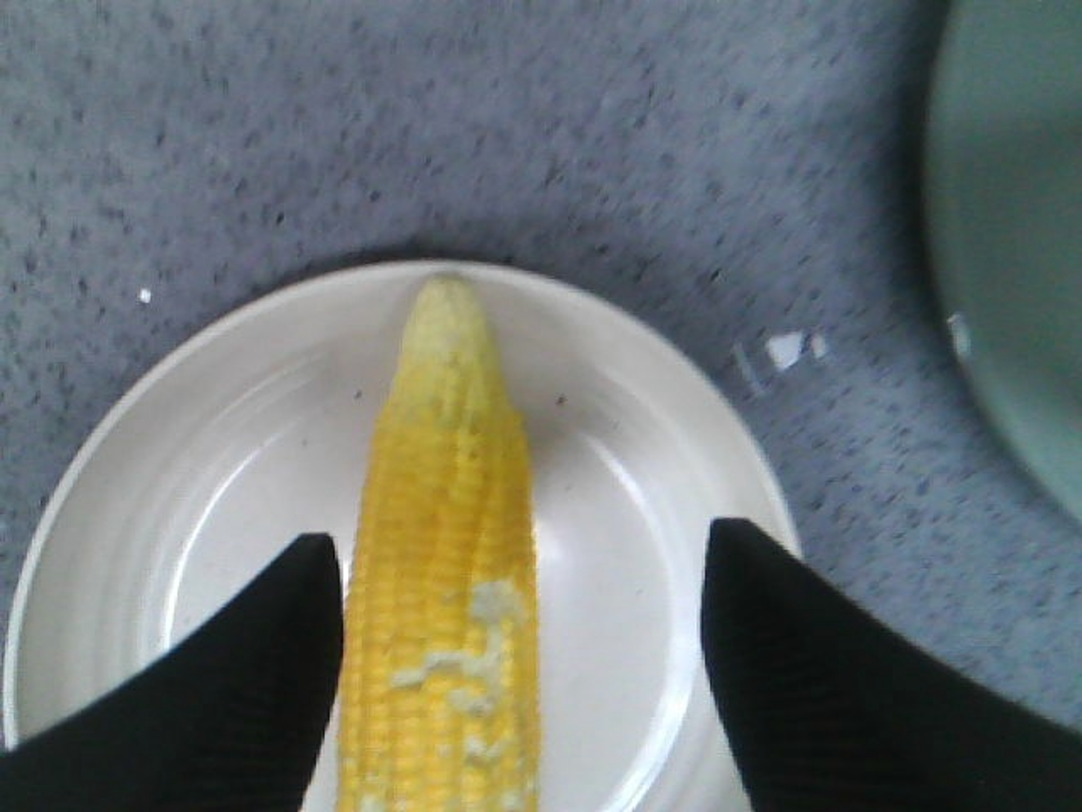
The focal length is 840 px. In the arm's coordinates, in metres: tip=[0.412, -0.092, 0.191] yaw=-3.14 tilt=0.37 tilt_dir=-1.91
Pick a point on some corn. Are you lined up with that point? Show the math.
Corn: pixel (442, 726)
Where the gripper would land: (479, 496)
Error right in the picture ≈ -0.008 m
Error up in the picture ≈ -0.048 m
Picture right, in the arm's axes = (cos(yaw), sin(yaw)) = (cos(-3.14), sin(-3.14)) = (-1.000, -0.002)
Picture up, in the arm's axes = (-sin(yaw), cos(yaw)) = (0.002, -1.000)
Move = error right × picture right + error up × picture up = -0.008 × (-1.000, -0.002) + (-0.048) × (0.002, -1.000) = (0.008, 0.048) m
Target = tip + move = (0.412, -0.092) + (0.008, 0.048) = (0.420, -0.044) m
Distance to move = √(0.008² + 0.048²) = 0.049 m
Lined up (within 0.02 m)? 0.049 ≥ 0.02, so no
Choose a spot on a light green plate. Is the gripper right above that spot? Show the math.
Light green plate: pixel (1005, 127)
Where the gripper would land: (479, 496)
Error right in the picture ≈ 0.130 m
Error up in the picture ≈ 0.090 m
Picture right, in the arm's axes = (cos(yaw), sin(yaw)) = (cos(-3.14), sin(-3.14)) = (-1.000, -0.002)
Picture up, in the arm's axes = (-sin(yaw), cos(yaw)) = (0.002, -1.000)
Move = error right × picture right + error up × picture up = 0.130 × (-1.000, -0.002) + 0.090 × (0.002, -1.000) = (-0.130, -0.090) m
Target = tip + move = (0.412, -0.092) + (-0.130, -0.090) = (0.282, -0.182) m
Distance to move = √((-0.130)² + (-0.090)²) = 0.158 m
Lined up (within 0.02 m)? 0.158 ≥ 0.02, so no
